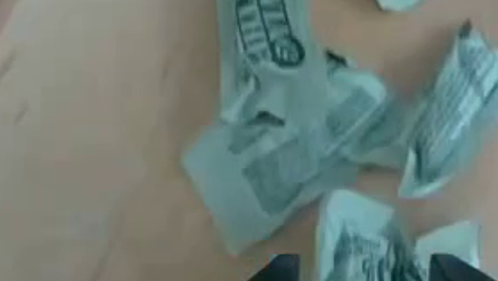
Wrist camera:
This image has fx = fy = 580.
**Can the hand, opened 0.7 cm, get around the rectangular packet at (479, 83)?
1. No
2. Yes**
1

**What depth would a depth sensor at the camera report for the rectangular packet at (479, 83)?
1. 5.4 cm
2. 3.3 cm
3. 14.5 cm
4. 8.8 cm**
3

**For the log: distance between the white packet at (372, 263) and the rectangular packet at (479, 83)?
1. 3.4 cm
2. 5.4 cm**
2

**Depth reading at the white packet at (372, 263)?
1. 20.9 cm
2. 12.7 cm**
2

